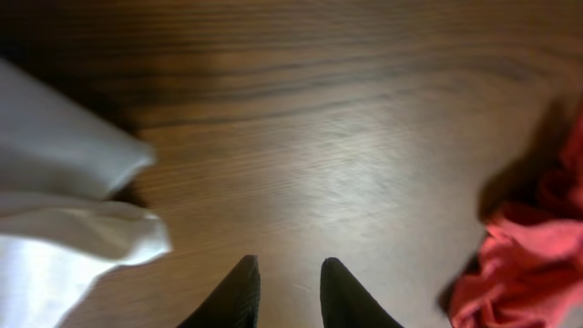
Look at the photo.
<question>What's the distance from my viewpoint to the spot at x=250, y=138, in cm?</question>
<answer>13 cm</answer>
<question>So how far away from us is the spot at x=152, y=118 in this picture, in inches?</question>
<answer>5 in</answer>
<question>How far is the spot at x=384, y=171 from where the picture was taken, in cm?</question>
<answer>16 cm</answer>
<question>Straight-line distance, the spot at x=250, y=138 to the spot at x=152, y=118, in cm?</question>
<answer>4 cm</answer>
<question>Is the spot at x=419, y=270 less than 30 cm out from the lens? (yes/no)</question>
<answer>yes</answer>
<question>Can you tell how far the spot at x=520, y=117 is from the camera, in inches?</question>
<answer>7 in</answer>
